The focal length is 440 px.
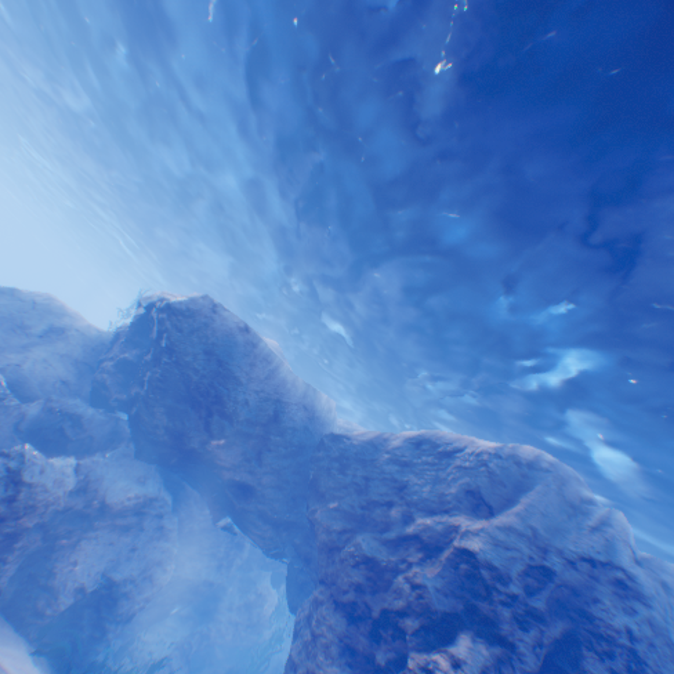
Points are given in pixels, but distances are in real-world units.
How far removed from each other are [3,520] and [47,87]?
19784mm

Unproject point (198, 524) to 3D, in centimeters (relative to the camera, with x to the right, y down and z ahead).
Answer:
(-404, 543, 1216)

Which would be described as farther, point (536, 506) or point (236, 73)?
point (236, 73)

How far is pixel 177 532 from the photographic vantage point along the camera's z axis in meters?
11.8

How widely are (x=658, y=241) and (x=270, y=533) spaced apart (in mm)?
9521

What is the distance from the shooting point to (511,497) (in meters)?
7.86

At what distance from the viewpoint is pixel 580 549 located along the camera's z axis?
7.01 meters

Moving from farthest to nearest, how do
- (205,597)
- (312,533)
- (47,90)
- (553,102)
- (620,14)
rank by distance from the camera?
1. (47,90)
2. (205,597)
3. (312,533)
4. (553,102)
5. (620,14)

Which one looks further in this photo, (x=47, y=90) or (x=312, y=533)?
(x=47, y=90)

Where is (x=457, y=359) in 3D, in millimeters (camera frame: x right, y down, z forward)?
(3588, 739, 13569)

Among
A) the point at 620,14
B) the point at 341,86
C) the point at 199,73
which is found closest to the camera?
the point at 620,14

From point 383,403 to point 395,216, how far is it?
1164cm

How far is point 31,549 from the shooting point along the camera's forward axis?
7.87m

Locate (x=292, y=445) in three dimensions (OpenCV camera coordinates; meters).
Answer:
(-1.08, 2.57, 10.17)

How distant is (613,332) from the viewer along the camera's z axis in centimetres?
907

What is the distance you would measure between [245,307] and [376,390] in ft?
28.7

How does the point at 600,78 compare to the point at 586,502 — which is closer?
the point at 600,78

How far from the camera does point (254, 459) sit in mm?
9913

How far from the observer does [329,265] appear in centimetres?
1452

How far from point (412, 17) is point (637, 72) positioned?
10.8 ft

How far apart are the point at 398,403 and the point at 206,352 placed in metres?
11.5

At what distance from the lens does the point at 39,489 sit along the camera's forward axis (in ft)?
24.0

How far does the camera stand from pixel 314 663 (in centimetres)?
750
